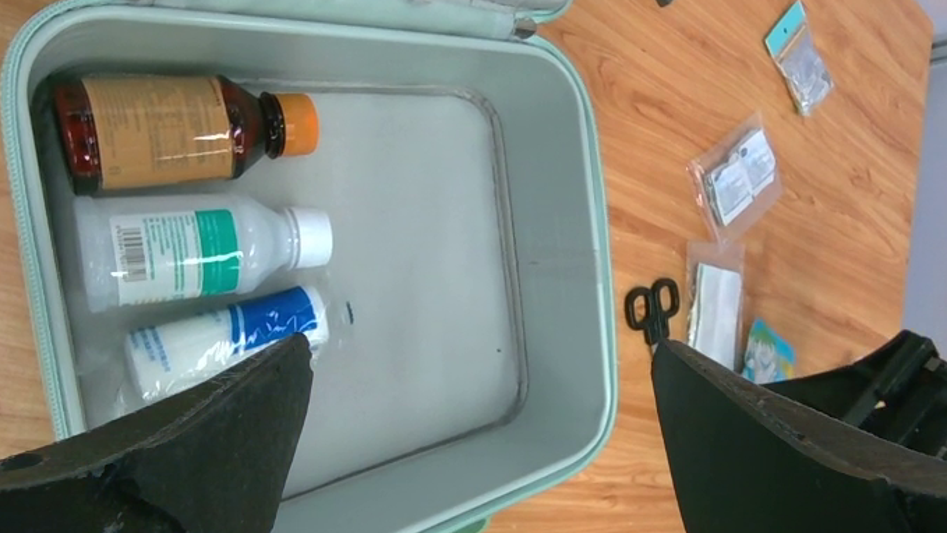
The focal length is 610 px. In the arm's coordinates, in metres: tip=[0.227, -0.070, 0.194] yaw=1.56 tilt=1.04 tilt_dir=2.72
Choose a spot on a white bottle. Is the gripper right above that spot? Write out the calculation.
White bottle: at (173, 247)
Where the gripper would land: (289, 320)
Offset right in the picture ≈ -0.051 m
Offset up in the picture ≈ 0.029 m
Picture right, in the arm's axes = (cos(yaw), sin(yaw)) = (cos(1.56), sin(1.56)) = (0.011, 1.000)
Picture up, in the arm's axes = (-sin(yaw), cos(yaw)) = (-1.000, 0.011)
Move = offset right × picture right + offset up × picture up = -0.051 × (0.011, 1.000) + 0.029 × (-1.000, 0.011) = (-0.030, -0.051) m
New position = tip + move = (0.227, -0.070) + (-0.030, -0.051) = (0.197, -0.121) m
Distance to move = √((-0.030)² + (-0.051)²) = 0.059 m
Lined up (within 0.02 m)? 0.059 ≥ 0.02, so no
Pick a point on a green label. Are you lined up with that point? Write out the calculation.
Green label: at (215, 219)
Where the gripper would land: (289, 320)
Offset right in the picture ≈ -0.036 m
Offset up in the picture ≈ 0.041 m
Picture right, in the arm's axes = (cos(yaw), sin(yaw)) = (cos(1.56), sin(1.56)) = (0.011, 1.000)
Picture up, in the arm's axes = (-sin(yaw), cos(yaw)) = (-1.000, 0.011)
Move = offset right × picture right + offset up × picture up = -0.036 × (0.011, 1.000) + 0.041 × (-1.000, 0.011) = (-0.041, -0.036) m
New position = tip + move = (0.227, -0.070) + (-0.041, -0.036) = (0.186, -0.106) m
Distance to move = √((-0.041)² + (-0.036)²) = 0.055 m
Lined up (within 0.02 m)? 0.055 ≥ 0.02, so no
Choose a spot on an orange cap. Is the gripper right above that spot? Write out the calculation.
Orange cap: at (300, 119)
Where the gripper would land: (289, 320)
Offset right in the picture ≈ -0.001 m
Offset up in the picture ≈ 0.090 m
Picture right, in the arm's axes = (cos(yaw), sin(yaw)) = (cos(1.56), sin(1.56)) = (0.011, 1.000)
Picture up, in the arm's axes = (-sin(yaw), cos(yaw)) = (-1.000, 0.011)
Move = offset right × picture right + offset up × picture up = -0.001 × (0.011, 1.000) + 0.090 × (-1.000, 0.011) = (-0.090, 0.000) m
New position = tip + move = (0.227, -0.070) + (-0.090, 0.000) = (0.137, -0.070) m
Distance to move = √((-0.090)² + 0.000²) = 0.090 m
Lined up (within 0.02 m)? 0.090 ≥ 0.02, so no
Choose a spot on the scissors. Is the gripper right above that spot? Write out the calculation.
Scissors: at (650, 313)
Where the gripper would land: (289, 320)
Offset right in the picture ≈ 0.291 m
Offset up in the picture ≈ -0.001 m
Picture right, in the arm's axes = (cos(yaw), sin(yaw)) = (cos(1.56), sin(1.56)) = (0.011, 1.000)
Picture up, in the arm's axes = (-sin(yaw), cos(yaw)) = (-1.000, 0.011)
Move = offset right × picture right + offset up × picture up = 0.291 × (0.011, 1.000) + (-0.001) × (-1.000, 0.011) = (0.004, 0.291) m
New position = tip + move = (0.227, -0.070) + (0.004, 0.291) = (0.231, 0.221) m
Distance to move = √(0.004² + 0.291²) = 0.291 m
Lined up (within 0.02 m)? 0.291 ≥ 0.02, so no
